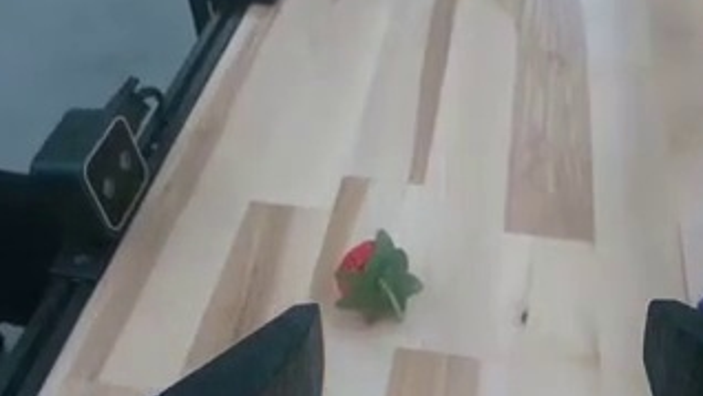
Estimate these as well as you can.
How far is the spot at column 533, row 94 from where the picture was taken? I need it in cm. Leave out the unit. 43.6
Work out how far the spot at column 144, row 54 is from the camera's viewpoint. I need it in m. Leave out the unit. 1.978
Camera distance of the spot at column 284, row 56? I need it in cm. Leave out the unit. 46.8
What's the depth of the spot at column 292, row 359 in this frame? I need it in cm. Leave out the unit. 8.7
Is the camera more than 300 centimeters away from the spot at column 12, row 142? no
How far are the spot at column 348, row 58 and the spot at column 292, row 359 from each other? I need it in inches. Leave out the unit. 15.5
